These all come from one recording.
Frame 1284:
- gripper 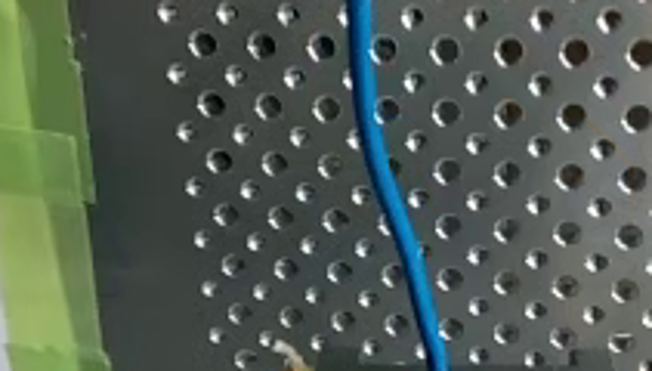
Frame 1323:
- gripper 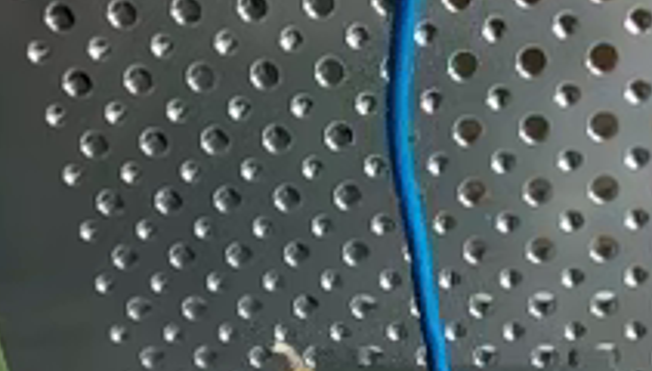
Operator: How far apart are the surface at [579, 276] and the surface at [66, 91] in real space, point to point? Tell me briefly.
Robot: approx 0.172 meters
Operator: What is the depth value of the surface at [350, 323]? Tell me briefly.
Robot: Somewhere near 0.316 meters.
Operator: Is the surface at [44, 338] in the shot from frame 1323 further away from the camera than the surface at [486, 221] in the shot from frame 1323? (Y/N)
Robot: Y
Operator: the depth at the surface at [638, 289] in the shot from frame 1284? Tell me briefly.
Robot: Depth: 0.301 meters.
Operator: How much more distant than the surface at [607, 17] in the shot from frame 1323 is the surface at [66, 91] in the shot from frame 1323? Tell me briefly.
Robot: The gap is 0.051 meters.
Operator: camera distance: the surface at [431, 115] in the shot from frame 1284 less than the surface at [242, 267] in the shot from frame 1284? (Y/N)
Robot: Y
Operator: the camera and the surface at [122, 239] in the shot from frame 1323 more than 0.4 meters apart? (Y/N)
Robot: N
